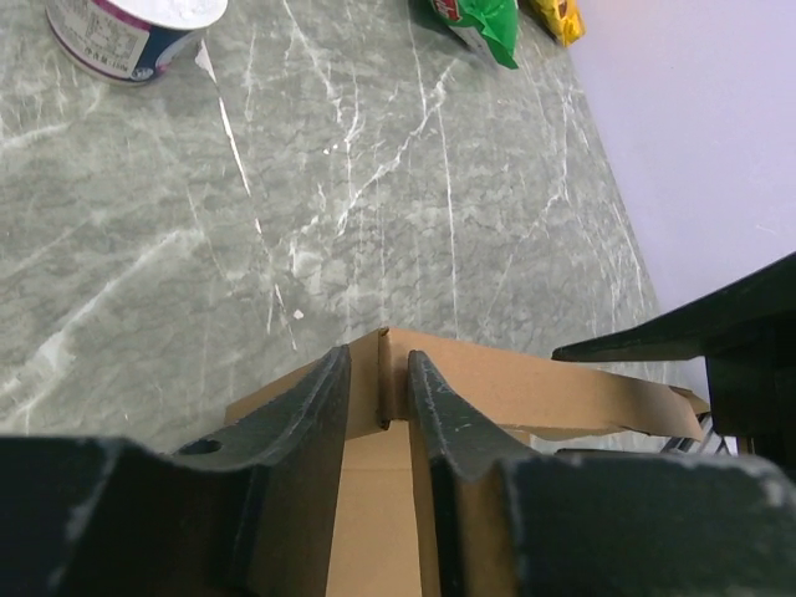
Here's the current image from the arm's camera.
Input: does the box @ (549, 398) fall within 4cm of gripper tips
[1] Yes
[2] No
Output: [2] No
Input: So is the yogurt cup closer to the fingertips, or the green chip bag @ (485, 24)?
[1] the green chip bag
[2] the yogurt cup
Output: [2] the yogurt cup
